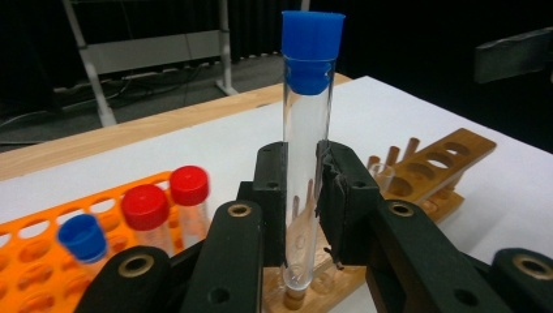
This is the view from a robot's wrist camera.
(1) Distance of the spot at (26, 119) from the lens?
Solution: 150.8 cm
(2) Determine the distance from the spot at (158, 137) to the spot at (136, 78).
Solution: 184.2 cm
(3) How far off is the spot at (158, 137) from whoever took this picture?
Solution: 38.8 cm
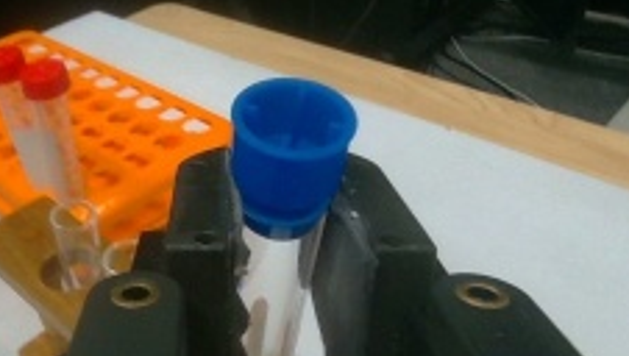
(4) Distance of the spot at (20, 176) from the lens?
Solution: 30.6 cm
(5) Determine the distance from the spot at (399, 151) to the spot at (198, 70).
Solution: 19.3 cm
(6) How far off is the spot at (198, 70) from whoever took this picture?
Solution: 50.6 cm
